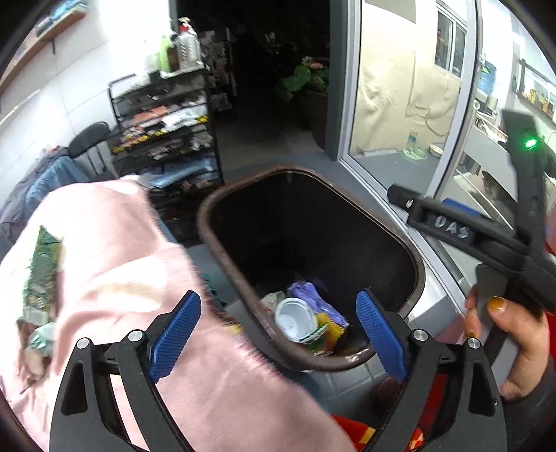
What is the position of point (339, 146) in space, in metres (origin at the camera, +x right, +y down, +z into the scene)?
(0.451, -0.645, 1.460)

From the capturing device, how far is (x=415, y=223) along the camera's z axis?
107mm

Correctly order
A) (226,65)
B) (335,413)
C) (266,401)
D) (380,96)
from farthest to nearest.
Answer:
(226,65) > (380,96) > (335,413) > (266,401)

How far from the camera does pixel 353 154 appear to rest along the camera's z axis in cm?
151.1

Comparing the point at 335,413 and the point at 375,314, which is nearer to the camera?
the point at 375,314

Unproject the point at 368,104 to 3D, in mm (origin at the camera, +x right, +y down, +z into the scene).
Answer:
(634, -915, 1222)

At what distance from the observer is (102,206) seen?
22.9 centimetres

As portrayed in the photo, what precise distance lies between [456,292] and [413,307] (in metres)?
0.950

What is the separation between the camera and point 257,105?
2822 millimetres

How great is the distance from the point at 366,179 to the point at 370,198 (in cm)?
16.8

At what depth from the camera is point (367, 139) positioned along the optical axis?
1.448 m

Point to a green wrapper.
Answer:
(42, 271)

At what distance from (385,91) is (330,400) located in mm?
1855

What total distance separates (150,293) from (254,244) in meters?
0.285

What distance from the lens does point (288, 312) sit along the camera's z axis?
1.364 ft

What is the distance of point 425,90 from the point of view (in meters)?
1.206

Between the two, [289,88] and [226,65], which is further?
[226,65]

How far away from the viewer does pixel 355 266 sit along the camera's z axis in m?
0.354
